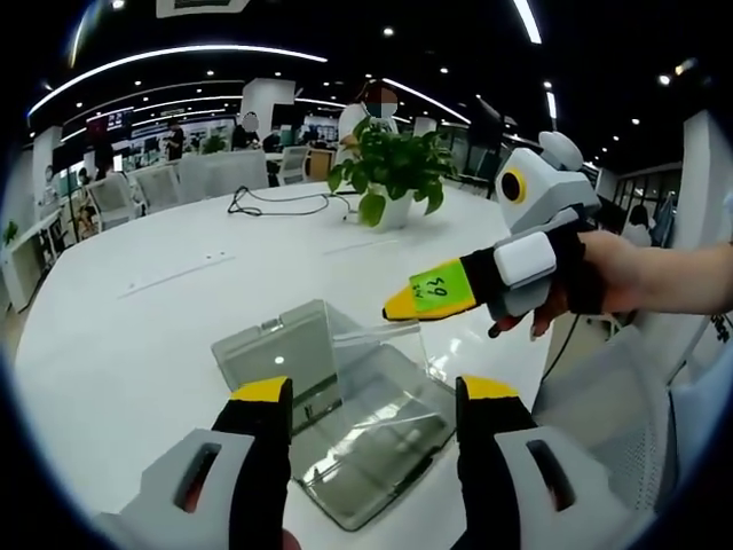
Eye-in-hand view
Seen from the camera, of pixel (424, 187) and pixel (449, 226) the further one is pixel (449, 226).
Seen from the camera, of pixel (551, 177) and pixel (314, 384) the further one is pixel (314, 384).
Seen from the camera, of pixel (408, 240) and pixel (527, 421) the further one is pixel (408, 240).
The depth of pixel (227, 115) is 152 inches.
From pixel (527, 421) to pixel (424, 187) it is 24 inches.
